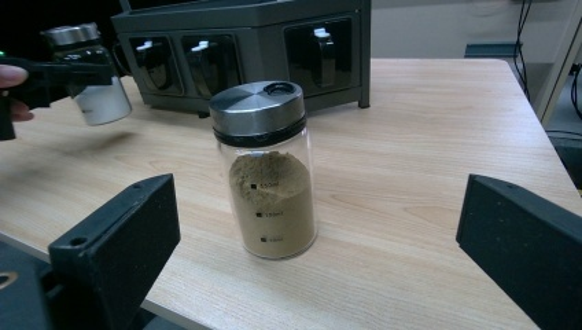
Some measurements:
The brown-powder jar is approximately 5.2cm in width.
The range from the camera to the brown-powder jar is 16.6cm.
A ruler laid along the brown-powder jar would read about 11.3cm.
